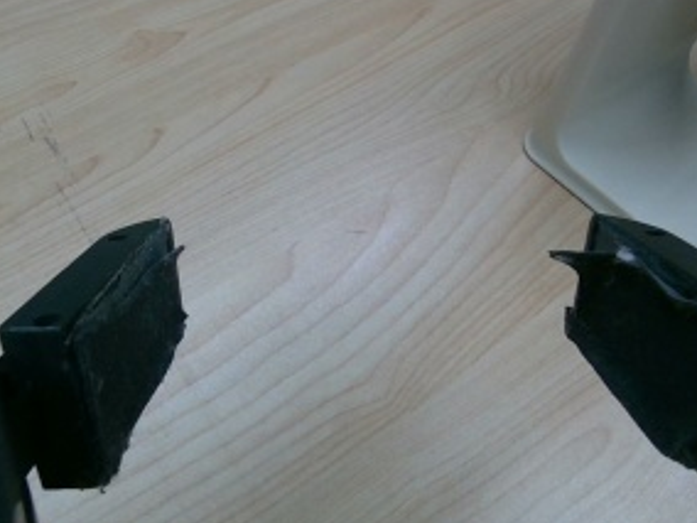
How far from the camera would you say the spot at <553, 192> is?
About 253 millimeters.

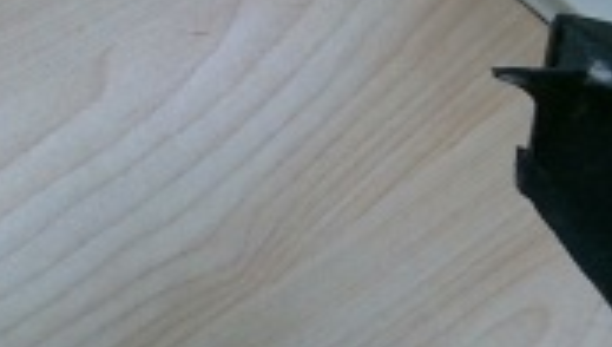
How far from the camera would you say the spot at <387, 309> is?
About 208 millimeters.

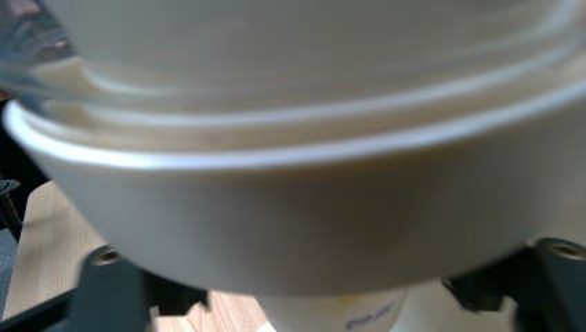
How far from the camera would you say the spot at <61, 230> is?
About 308 millimeters.

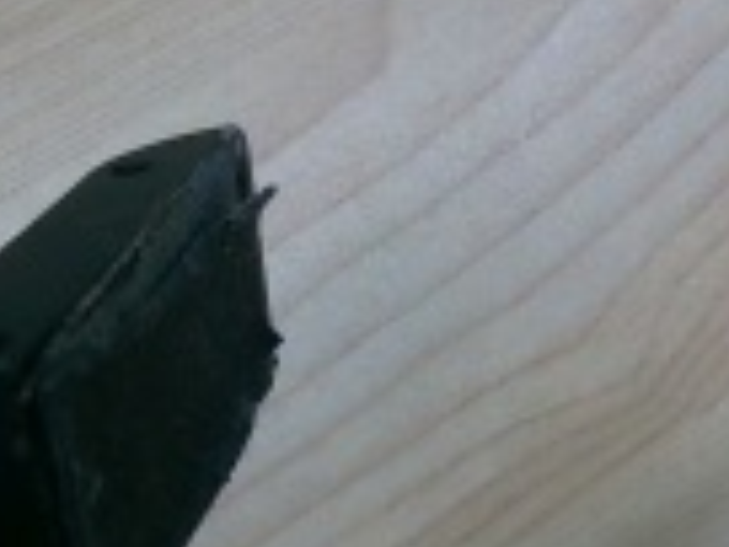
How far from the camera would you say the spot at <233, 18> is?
About 193 millimeters.

